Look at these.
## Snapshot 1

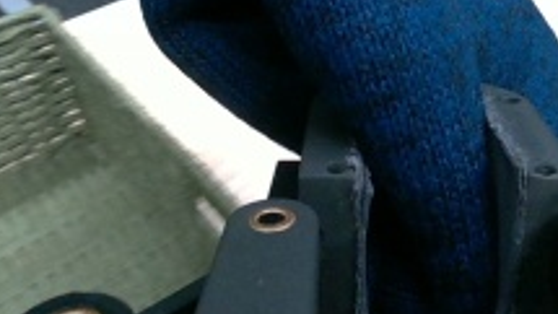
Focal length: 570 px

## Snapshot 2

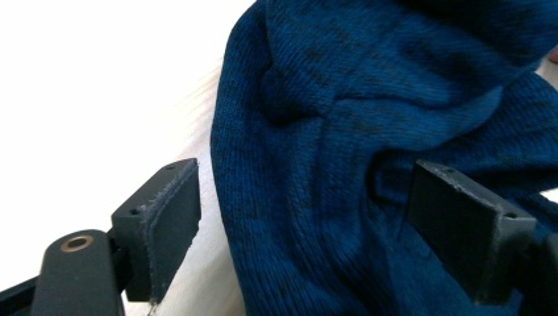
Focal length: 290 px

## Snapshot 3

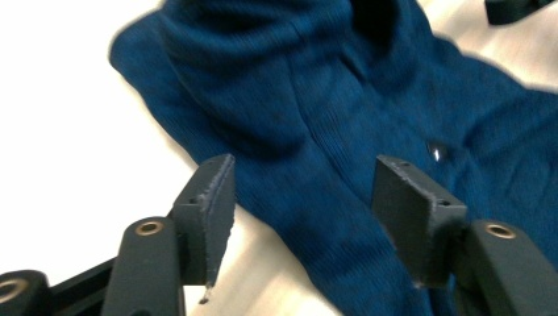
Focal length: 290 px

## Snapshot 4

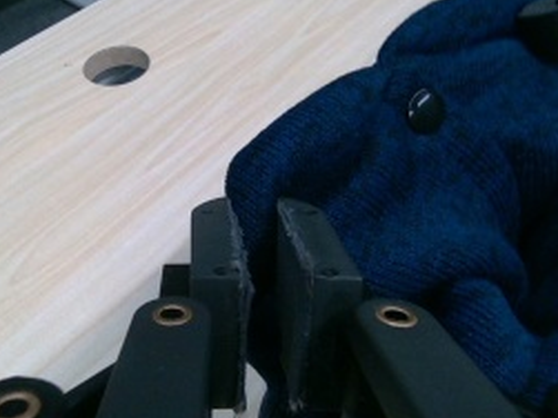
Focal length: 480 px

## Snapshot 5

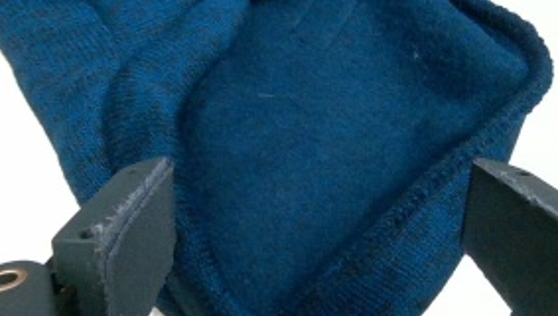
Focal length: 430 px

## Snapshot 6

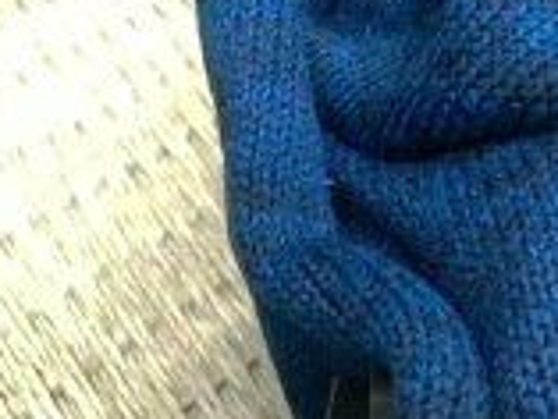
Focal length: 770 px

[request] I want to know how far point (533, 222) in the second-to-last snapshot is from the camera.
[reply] Roughly 7.7 centimetres.
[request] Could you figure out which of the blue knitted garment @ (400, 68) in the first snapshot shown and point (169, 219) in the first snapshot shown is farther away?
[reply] Point (169, 219) in the first snapshot shown.
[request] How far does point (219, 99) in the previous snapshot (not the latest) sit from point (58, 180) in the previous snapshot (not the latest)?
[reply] Roughly 6.5 centimetres.
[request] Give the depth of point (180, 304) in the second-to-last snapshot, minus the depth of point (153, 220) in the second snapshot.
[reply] 4.5 centimetres.
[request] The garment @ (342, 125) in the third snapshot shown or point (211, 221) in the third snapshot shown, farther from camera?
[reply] The garment @ (342, 125) in the third snapshot shown.
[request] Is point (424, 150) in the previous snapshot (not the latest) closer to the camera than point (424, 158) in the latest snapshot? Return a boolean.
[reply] False
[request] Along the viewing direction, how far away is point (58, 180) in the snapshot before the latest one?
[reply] Roughly 14.7 centimetres.
